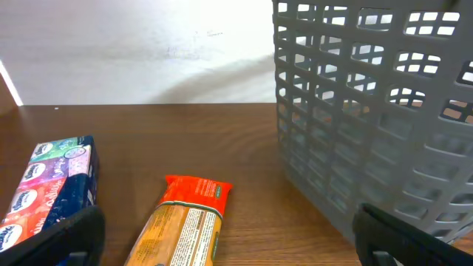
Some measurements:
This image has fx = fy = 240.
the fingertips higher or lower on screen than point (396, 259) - higher
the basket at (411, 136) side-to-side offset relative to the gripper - 11.7 cm right
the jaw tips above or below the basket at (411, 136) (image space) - below
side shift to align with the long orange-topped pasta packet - 5.9 cm left
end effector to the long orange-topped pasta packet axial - 10.0 cm
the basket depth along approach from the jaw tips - 7.1 cm
